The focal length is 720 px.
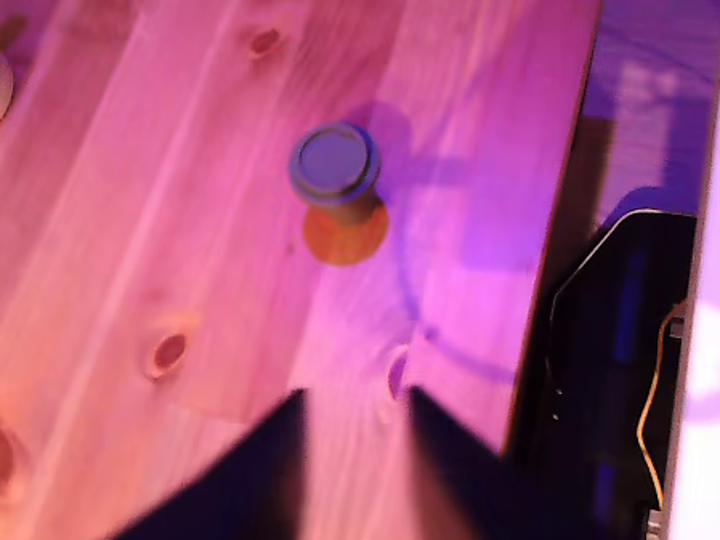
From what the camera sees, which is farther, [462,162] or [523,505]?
[462,162]

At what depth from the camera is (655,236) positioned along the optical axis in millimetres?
893

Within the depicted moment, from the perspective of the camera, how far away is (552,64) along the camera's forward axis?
323 mm

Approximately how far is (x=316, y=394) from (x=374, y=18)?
183 millimetres

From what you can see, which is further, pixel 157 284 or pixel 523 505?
pixel 157 284

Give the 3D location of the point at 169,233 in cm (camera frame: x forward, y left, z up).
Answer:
(32.7, 8.7, 1.7)

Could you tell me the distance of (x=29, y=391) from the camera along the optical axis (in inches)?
12.23

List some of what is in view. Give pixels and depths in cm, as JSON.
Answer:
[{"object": "capsule", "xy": [335, 165], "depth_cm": 27.7}]

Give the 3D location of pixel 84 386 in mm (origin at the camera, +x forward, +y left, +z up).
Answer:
(307, 118, -50)

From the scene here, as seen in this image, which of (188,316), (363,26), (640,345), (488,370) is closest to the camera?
(488,370)

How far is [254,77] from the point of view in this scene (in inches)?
13.69

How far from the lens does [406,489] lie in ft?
0.894

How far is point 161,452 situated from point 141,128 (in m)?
0.156

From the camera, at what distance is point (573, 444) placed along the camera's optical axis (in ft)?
2.691

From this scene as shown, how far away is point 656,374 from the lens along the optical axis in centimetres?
83.2

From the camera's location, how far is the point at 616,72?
1.163 m

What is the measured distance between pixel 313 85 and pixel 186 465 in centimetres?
18.0

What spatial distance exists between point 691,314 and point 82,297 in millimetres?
251
